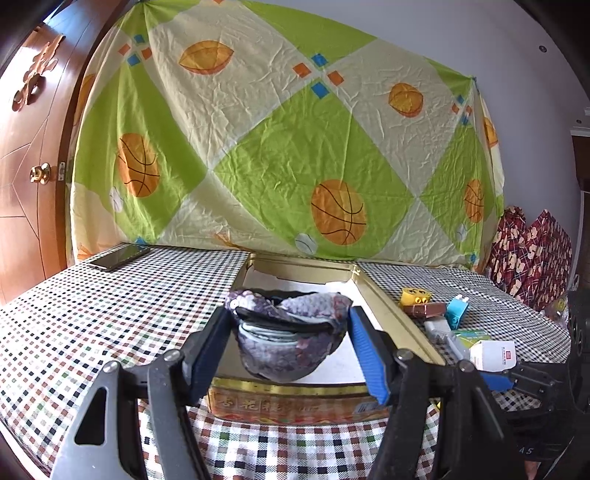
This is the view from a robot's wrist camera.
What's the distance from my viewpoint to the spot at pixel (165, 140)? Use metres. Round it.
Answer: 0.44 m
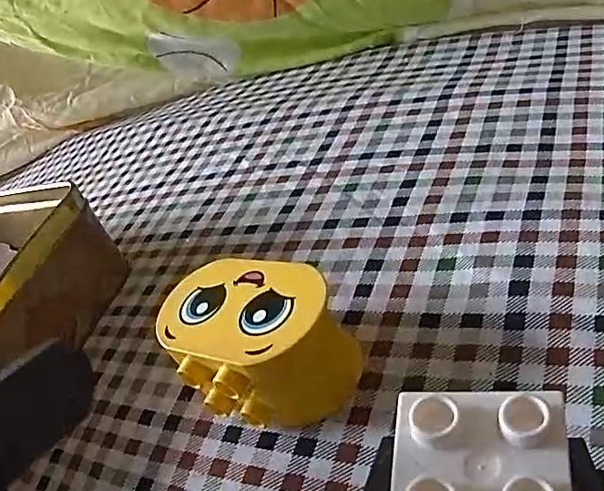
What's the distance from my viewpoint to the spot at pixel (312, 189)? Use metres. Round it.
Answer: 0.26 m
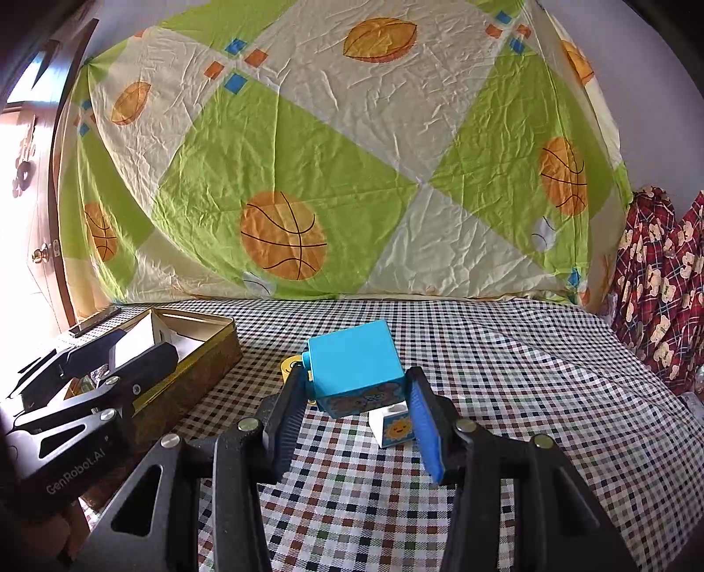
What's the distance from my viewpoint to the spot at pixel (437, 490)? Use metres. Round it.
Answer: 0.15 m
